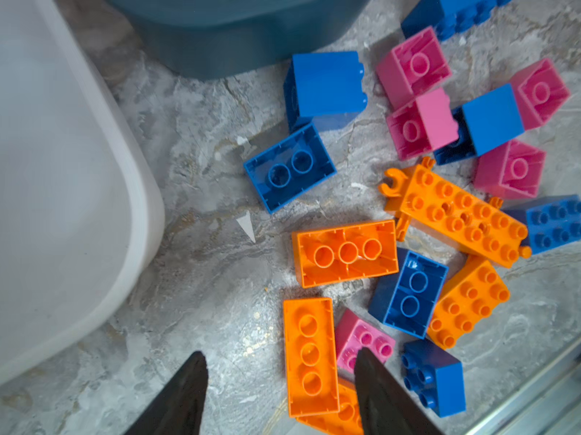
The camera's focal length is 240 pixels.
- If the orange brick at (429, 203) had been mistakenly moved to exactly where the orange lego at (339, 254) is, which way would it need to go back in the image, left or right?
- Right
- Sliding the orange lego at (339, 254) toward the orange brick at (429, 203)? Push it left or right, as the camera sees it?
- Right
